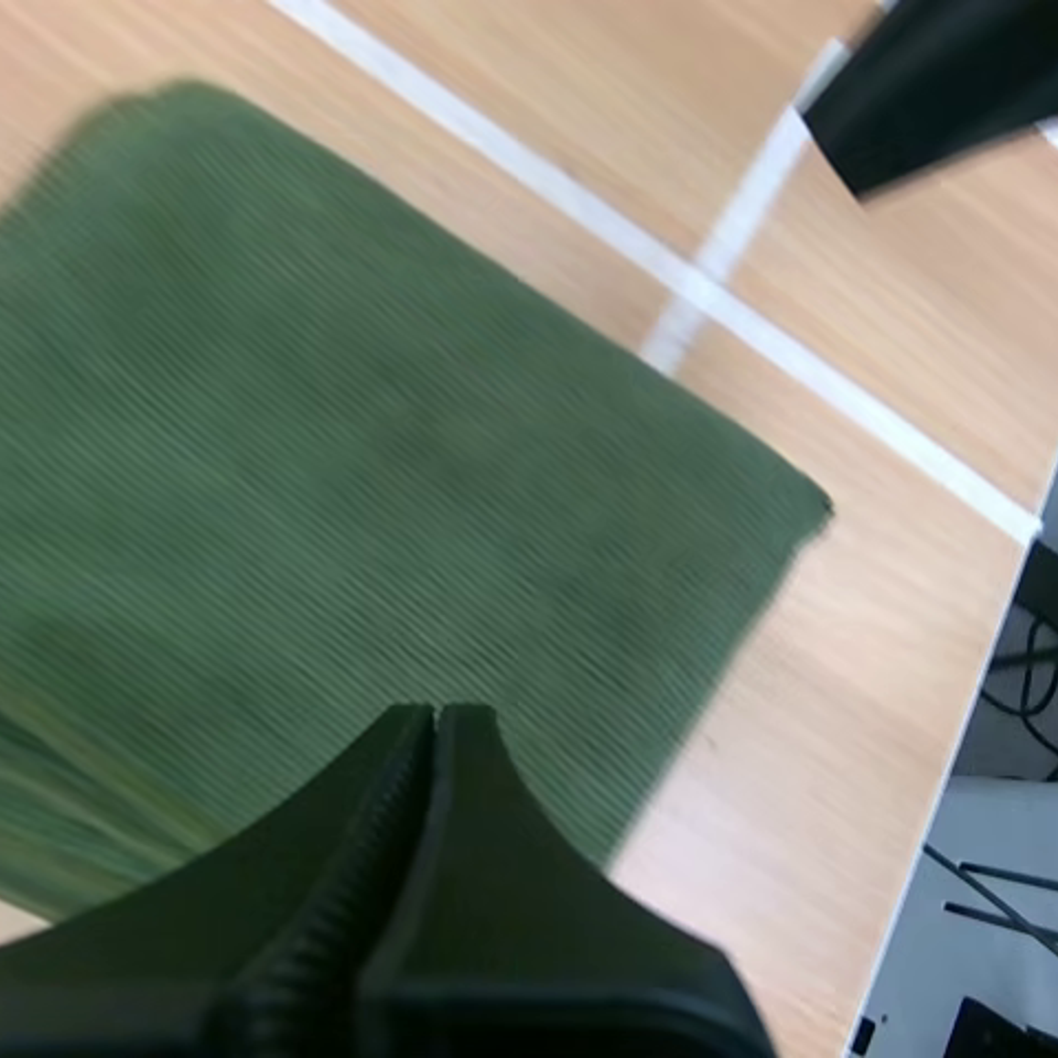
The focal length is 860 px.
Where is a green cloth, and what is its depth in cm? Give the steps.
Pixel: (212, 463)
Endpoints: (21, 903), (445, 235)
Apparent size = √((445 − 21)² + (903 − 235)²) = 791 px
True size ≈ 18.3 cm
Depth = focal length × true size / apparent size = 860 × 18.3 / 791 = 19.9 cm
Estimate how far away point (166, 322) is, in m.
0.21
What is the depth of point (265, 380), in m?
0.21
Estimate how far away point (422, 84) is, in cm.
26.1
